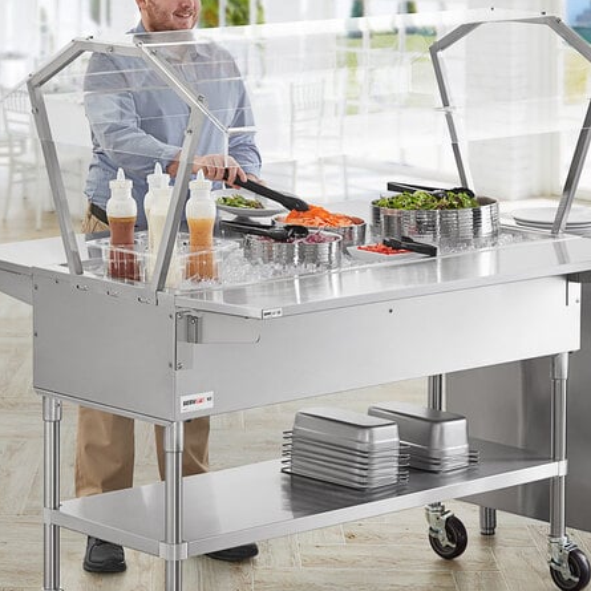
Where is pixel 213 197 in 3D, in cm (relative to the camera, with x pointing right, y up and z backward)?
(-20, 24, -647)

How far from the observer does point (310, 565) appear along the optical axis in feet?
23.0

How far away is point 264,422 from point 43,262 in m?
3.24

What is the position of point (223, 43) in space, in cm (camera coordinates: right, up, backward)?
(-16, 57, -593)

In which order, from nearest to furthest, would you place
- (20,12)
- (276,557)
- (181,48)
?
(181,48) < (276,557) < (20,12)

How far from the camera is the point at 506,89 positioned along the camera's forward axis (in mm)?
6659

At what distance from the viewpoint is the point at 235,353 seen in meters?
5.57

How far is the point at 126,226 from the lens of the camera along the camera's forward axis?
5.85 m

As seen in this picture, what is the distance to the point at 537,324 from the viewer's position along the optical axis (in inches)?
250

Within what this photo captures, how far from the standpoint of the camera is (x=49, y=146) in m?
5.71

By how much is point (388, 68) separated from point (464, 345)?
80 centimetres

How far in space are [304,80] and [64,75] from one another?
0.57 m

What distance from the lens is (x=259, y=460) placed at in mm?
8419

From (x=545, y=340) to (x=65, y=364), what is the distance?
3.99ft

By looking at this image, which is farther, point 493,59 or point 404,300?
point 493,59

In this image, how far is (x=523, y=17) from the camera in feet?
21.3

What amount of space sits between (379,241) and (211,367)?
1.05 m

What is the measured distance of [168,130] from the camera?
666 cm

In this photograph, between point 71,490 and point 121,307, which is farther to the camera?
point 71,490

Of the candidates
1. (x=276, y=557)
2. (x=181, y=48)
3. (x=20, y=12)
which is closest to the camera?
(x=181, y=48)

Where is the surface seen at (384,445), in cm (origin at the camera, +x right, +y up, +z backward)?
(21, -36, -631)

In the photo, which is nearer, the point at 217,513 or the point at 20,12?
the point at 217,513

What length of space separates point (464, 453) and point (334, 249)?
0.84m
